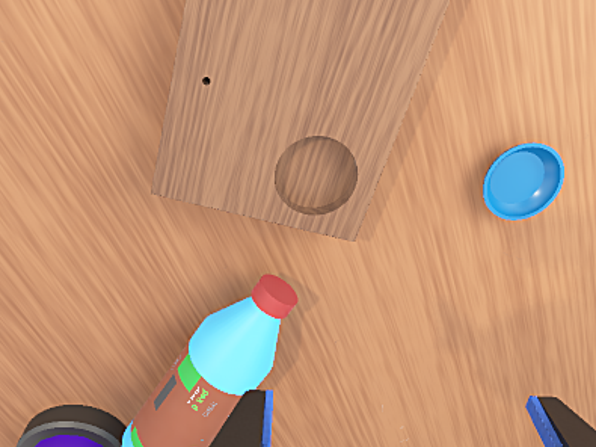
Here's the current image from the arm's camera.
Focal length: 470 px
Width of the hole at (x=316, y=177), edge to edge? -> 0.05 metres
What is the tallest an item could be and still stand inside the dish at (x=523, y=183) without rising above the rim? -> 0.01 metres
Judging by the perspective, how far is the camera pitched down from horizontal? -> 64°
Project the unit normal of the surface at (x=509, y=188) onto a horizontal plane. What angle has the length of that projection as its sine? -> 0°
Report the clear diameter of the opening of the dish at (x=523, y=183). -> 0.05 metres
